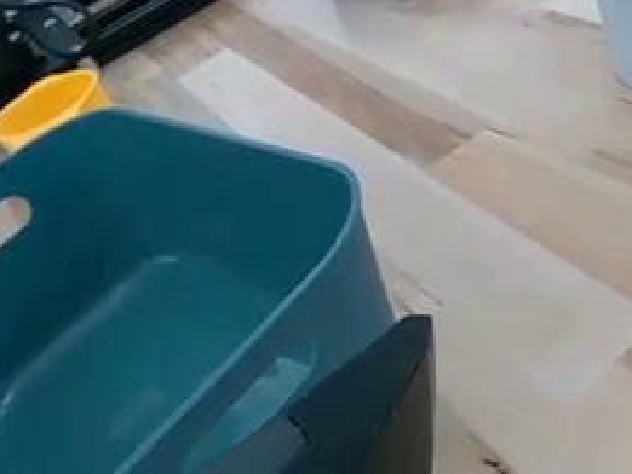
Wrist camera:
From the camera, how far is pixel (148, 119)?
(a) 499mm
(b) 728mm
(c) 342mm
c
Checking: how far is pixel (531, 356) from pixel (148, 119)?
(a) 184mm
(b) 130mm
a
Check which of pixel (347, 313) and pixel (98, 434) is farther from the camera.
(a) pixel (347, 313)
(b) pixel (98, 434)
b
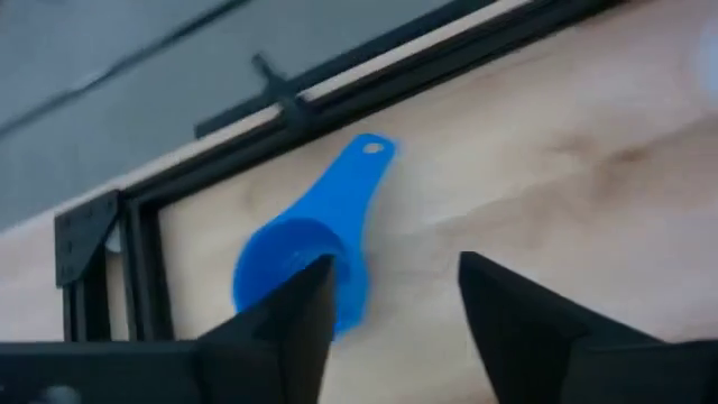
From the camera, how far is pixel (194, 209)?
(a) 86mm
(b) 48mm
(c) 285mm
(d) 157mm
c
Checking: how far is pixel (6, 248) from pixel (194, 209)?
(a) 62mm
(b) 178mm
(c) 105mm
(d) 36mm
b
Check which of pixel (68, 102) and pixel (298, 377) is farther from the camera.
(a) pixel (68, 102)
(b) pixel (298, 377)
a
